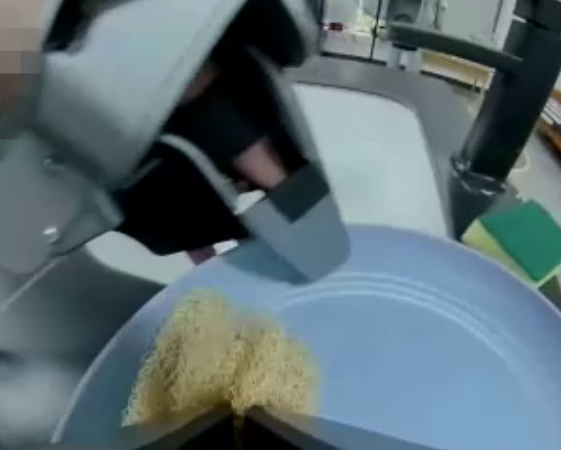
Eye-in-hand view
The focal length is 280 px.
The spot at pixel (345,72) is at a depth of 52.5 cm.
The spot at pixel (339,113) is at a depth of 42.4 cm.
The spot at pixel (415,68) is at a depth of 249.7 cm.
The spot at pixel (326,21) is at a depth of 327.3 cm.
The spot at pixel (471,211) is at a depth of 23.2 cm.
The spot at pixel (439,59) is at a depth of 273.4 cm.
